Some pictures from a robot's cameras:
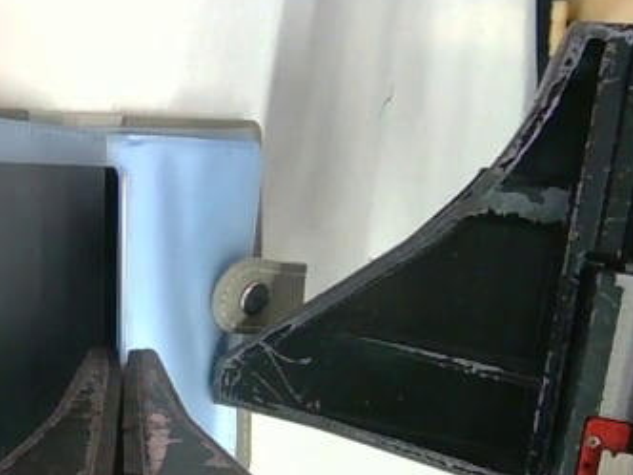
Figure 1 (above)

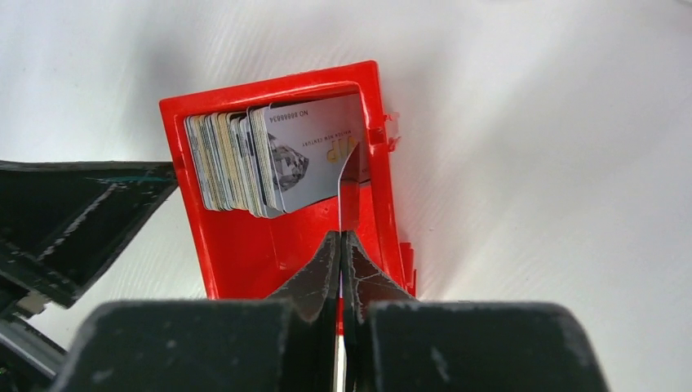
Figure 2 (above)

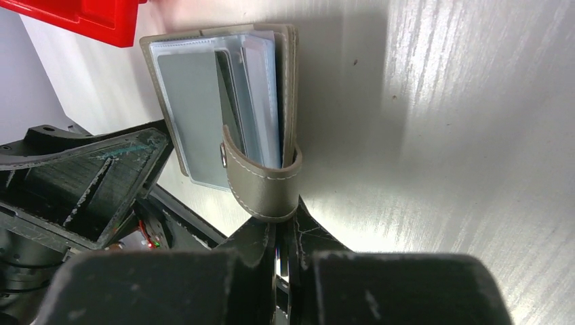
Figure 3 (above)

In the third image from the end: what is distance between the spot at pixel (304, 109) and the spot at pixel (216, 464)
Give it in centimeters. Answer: 19.2 centimetres
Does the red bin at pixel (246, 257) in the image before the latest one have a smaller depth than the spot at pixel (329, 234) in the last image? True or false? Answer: false
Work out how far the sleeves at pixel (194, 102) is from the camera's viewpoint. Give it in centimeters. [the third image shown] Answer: 17.8 centimetres
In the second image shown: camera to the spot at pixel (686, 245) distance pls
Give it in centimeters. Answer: 21.9 centimetres
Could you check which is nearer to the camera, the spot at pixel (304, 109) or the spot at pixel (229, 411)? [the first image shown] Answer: the spot at pixel (229, 411)
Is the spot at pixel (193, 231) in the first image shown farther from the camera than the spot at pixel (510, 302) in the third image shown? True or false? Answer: true
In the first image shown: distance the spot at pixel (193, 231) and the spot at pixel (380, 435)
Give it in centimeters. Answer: 6.6 centimetres
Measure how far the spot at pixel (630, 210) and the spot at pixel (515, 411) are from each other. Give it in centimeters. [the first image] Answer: 4.8 centimetres
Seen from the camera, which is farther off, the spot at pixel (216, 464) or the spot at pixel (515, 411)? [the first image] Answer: the spot at pixel (515, 411)
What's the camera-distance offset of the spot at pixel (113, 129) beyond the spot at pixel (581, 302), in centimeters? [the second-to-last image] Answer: 4.9 centimetres
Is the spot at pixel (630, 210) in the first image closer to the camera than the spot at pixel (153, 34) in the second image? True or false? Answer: true
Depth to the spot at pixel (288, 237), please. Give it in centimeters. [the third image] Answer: 8.8 centimetres
